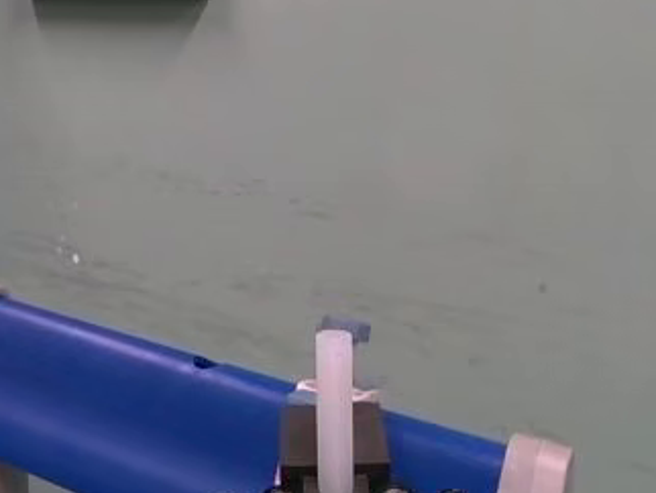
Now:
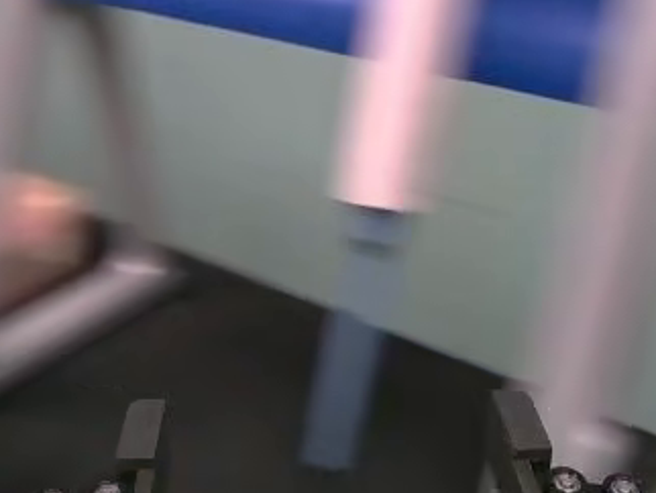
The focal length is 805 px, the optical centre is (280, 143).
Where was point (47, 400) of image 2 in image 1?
out of view
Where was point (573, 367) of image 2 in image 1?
out of view
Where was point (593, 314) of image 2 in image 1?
out of view
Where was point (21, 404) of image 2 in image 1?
out of view
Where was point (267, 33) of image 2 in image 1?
out of view
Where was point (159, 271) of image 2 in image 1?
out of view
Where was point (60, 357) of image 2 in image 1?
out of view
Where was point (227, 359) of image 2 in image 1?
out of view
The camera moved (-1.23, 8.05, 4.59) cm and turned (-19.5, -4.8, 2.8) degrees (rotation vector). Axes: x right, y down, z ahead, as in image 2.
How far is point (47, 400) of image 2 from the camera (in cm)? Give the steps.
Same point in image 1: out of view, so can't triangulate
Estimated depth ≈ 41.4 cm
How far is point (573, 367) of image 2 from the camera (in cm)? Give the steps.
Same point in image 1: out of view, so can't triangulate
Estimated depth ≈ 25.6 cm
